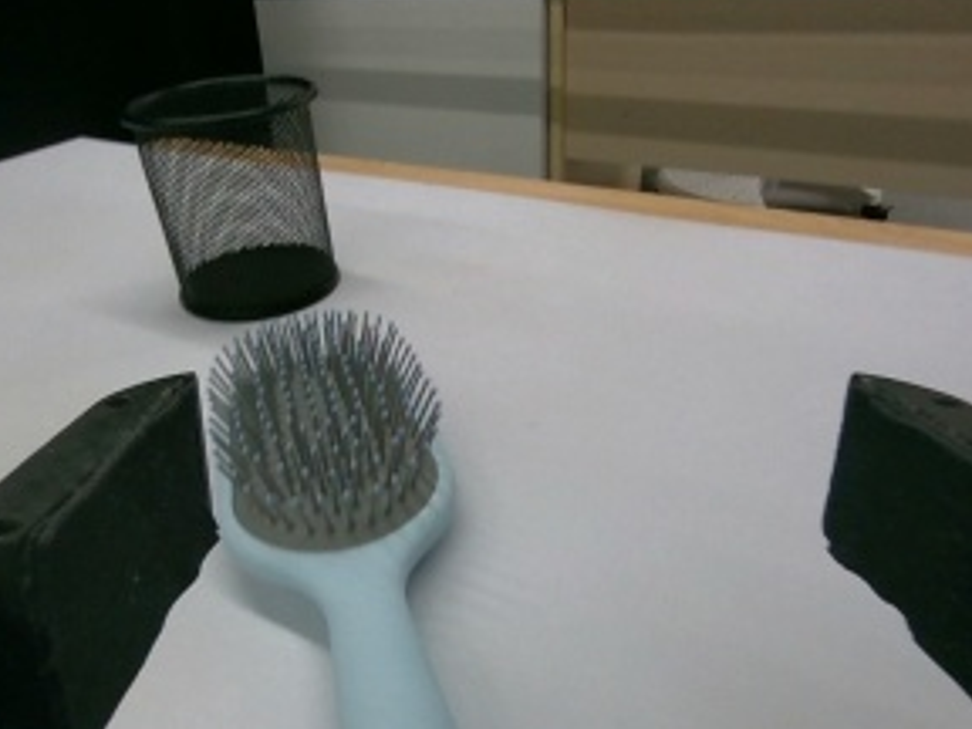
**Question:** Which side of the photo, bottom or top, should a crop start from so that the cup disappears before the hairbrush?
**Answer:** top

**Question:** Relative to the cup, does the hairbrush belong to the background or the foreground of the shot?
**Answer:** the foreground

**Question:** If the left and right halves of the photo were swapped, would the hairbrush end up in the right half?
**Answer:** yes

**Question:** If the cup must leave the photo by the nearest side, which way does it travel, right or left?
**Answer:** left

**Question:** Suppose two copies of the hairbrush slid sideways at the same speed in opposite directions. Which way, right or left, is the one that exits the photo last going?
**Answer:** right

**Question:** If depth is the z coordinate along the optical axis, pointing away from the lens, is the depth of the hairbrush lower than that of the cup?
**Answer:** yes

